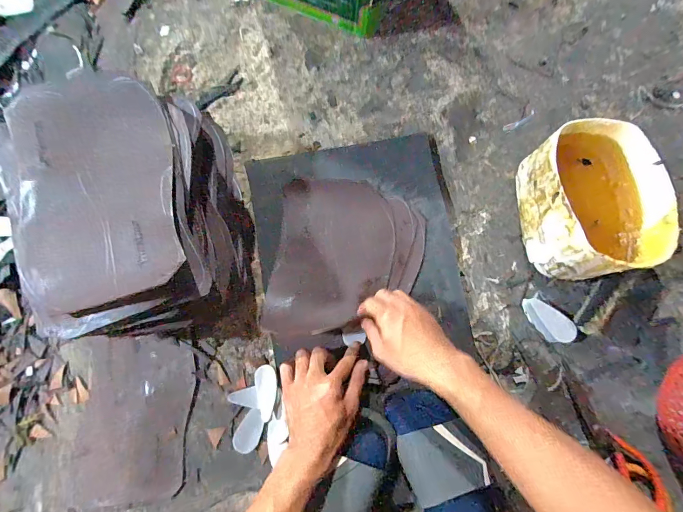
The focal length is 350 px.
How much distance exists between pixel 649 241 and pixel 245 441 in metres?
0.578

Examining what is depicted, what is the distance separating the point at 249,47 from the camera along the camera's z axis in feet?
1.955

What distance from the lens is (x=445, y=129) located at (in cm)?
57.5

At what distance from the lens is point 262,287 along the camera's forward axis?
517 millimetres

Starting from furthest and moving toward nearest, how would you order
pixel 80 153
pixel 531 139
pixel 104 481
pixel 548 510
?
pixel 531 139
pixel 104 481
pixel 80 153
pixel 548 510

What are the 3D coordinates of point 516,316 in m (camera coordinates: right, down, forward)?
(0.258, 0.089, 0.516)

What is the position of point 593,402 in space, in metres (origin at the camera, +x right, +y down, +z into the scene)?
(0.347, 0.202, 0.482)

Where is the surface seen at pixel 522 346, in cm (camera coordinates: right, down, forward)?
(26.1, 13.0, 50.4)

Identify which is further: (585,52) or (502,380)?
(585,52)

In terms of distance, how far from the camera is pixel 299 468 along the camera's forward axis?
37.9 cm

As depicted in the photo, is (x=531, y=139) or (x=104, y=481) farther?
(x=531, y=139)

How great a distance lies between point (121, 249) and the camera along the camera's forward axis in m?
0.362

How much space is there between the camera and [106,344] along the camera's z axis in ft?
1.615

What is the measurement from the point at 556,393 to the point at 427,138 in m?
0.425

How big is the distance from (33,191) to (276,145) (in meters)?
0.320

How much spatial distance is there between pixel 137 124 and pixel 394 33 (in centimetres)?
44.7

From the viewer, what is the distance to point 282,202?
21.05 inches

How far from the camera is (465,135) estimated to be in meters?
0.573

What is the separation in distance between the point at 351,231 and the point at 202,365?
0.286m

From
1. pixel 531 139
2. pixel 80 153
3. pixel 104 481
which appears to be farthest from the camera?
pixel 531 139

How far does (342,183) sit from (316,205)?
55 mm

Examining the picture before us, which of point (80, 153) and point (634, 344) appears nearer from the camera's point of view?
point (80, 153)

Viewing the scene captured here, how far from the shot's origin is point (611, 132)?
454 millimetres
